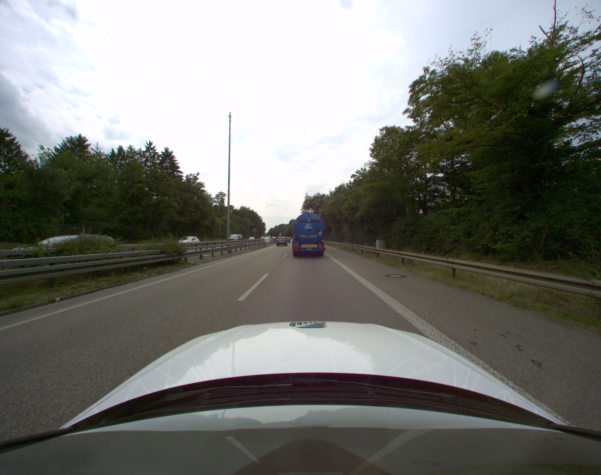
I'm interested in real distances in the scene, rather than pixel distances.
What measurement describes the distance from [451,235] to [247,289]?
12.6 meters

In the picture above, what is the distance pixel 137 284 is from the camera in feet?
25.8

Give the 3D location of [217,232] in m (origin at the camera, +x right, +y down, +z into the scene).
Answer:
(-25.54, -0.92, 66.01)

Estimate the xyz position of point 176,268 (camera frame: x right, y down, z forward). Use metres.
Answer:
(-6.30, 1.59, 11.02)

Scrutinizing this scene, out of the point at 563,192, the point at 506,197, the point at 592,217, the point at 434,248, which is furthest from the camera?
the point at 434,248

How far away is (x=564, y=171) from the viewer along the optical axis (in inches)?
346

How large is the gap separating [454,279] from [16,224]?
1225 inches

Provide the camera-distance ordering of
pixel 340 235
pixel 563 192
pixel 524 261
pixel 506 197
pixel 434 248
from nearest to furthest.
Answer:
pixel 563 192 < pixel 524 261 < pixel 506 197 < pixel 434 248 < pixel 340 235

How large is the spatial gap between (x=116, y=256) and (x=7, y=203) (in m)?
19.8

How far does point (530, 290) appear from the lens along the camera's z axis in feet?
18.4

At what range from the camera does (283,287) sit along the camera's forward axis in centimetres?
697

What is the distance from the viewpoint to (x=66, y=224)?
31.1 meters

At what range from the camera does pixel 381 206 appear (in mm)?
23280

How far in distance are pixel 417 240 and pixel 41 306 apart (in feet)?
60.2

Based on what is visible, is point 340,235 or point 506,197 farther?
point 340,235

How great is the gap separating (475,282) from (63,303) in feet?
37.8

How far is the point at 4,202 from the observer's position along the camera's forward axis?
17958 mm

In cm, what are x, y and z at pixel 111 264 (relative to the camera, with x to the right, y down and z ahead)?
(-674, 98, 785)

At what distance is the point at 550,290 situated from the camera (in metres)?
5.25

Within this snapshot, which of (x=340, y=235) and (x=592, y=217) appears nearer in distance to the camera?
(x=592, y=217)

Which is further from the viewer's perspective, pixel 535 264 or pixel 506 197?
pixel 506 197

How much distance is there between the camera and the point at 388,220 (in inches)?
882

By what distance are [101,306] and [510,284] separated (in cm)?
1055
